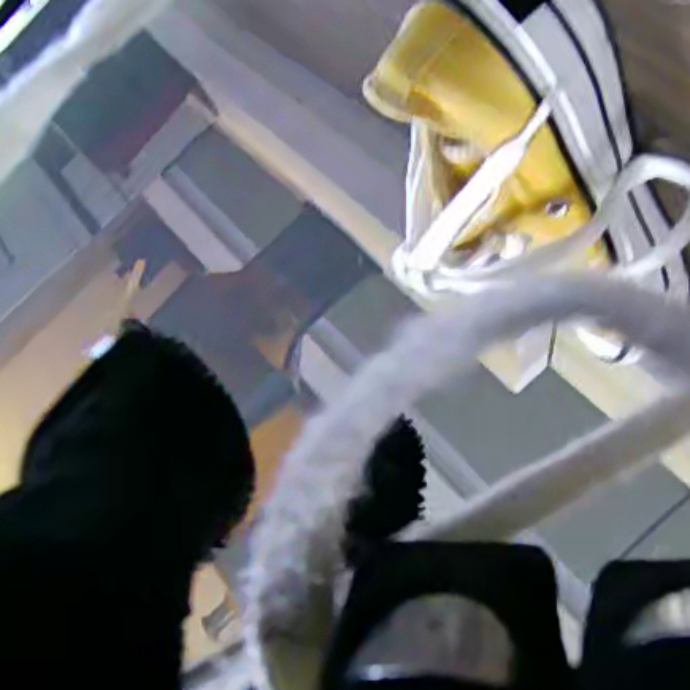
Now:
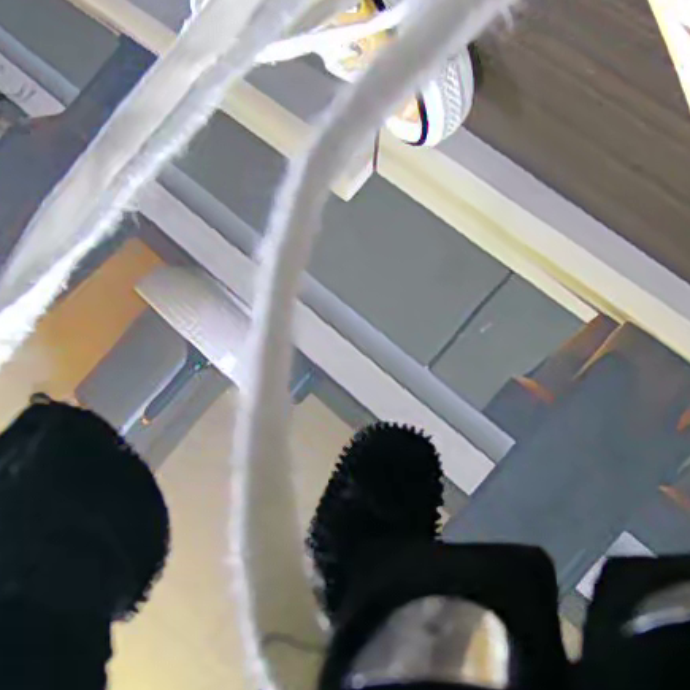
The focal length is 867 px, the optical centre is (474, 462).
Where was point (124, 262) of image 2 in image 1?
[280, 429]
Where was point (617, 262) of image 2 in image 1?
out of view
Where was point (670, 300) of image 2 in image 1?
out of view
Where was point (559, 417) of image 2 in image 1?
out of view
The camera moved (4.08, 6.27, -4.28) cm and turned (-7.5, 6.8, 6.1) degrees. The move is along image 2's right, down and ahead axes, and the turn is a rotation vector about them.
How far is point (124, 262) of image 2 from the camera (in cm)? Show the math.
Same point in image 1: (280, 429)
Lens distortion: small
Without the rotation = (280, 429) rotated by (7.5, -6.8, -6.1) degrees = (157, 339)
Parallax in y = 339 − 262 = 77 px
Pixels from centre = 339 − 462 = -123 px
Depth = (focal length × move down − pixels from centre × move ahead) ÷ parallax = (867 × 6.27 − (-123) × (-4.28)) ÷ 77 = (5436.09 − 526.44) ÷ 77 = 4909.65 ÷ 77 = 63.8 cm
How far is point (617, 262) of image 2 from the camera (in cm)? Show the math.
Same point in image 1: out of view, so can't triangulate
Depth ≈ 51.4 cm
